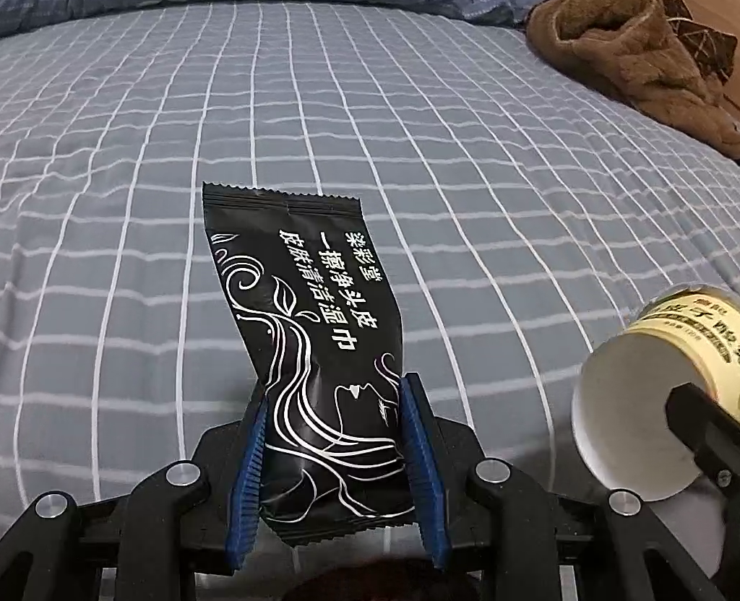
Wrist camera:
### Looking at this photo, what's the depth of the black wet-wipe packet (millimeters)?
110

### Pixel column 159, row 404 closer than 450 mm to the lens?
yes

### At which pixel can you see the cup, and how far away, in millimeters?
column 693, row 360, 111 mm

### distance from camera to pixel column 665, row 260 (millimeters)?
355

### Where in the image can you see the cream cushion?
not visible

### Where in the image can you see a bed?
column 123, row 173

